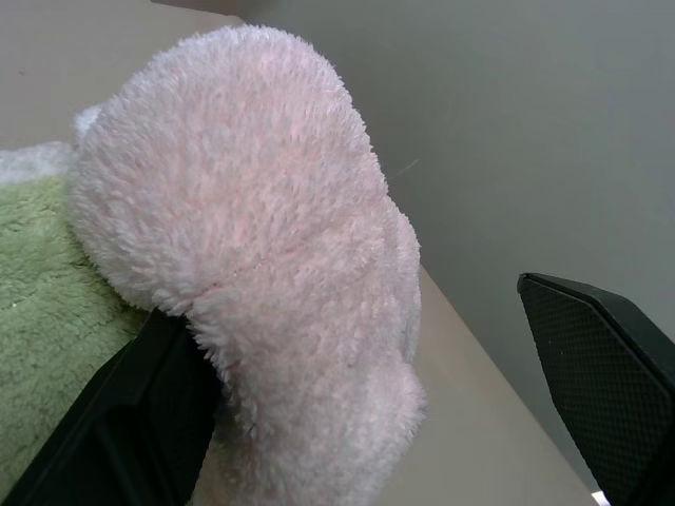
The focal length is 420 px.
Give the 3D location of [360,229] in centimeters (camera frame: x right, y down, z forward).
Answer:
(0.4, -0.5, 8.3)

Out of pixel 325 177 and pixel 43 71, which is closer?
pixel 325 177

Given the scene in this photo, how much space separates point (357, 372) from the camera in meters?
0.08

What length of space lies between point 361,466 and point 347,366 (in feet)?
0.06

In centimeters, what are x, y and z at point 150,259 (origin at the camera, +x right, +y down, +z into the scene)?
(-3.2, 0.1, 7.0)

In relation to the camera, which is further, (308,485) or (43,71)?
(43,71)

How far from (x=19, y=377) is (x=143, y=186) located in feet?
0.16

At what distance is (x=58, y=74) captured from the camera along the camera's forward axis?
228 mm

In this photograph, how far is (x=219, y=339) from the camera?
0.07 meters

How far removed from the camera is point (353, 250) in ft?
0.26

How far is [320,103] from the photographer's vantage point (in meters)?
0.08

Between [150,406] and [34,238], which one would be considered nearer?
[150,406]

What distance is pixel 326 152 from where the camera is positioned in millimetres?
82

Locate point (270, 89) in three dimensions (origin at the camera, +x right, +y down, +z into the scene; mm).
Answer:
(-13, -32, 80)

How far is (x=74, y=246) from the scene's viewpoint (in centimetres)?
8.8

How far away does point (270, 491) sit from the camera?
7.4 centimetres

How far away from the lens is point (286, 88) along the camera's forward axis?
8.2 centimetres

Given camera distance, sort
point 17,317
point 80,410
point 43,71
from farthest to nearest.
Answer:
point 43,71 → point 17,317 → point 80,410

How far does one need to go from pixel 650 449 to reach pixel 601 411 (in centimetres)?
1.1

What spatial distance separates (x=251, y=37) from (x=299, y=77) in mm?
13

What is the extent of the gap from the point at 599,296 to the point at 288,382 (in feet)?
0.19

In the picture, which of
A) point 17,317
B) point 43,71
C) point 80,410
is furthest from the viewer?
point 43,71

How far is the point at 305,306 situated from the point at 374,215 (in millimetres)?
28
